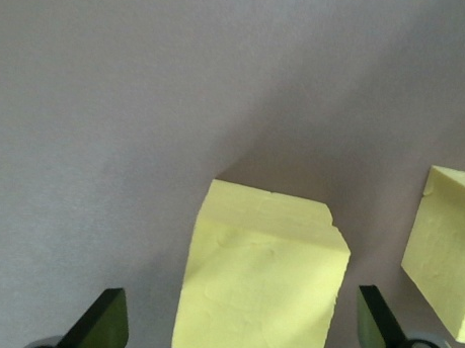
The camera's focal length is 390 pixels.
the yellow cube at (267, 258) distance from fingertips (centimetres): 2.9
